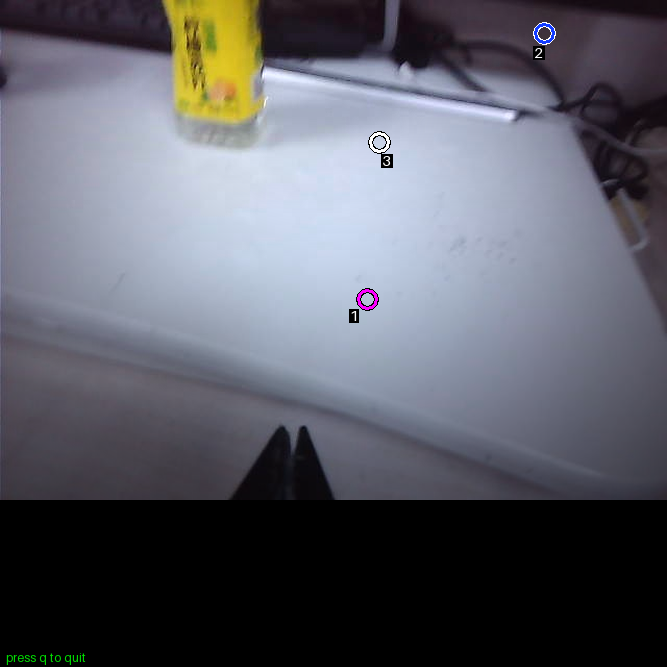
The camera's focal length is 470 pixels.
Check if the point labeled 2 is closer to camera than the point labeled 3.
No.
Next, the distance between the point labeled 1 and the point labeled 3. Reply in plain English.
About 16.9 cm.
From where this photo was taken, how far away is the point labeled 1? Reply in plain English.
About 22.1 cm.
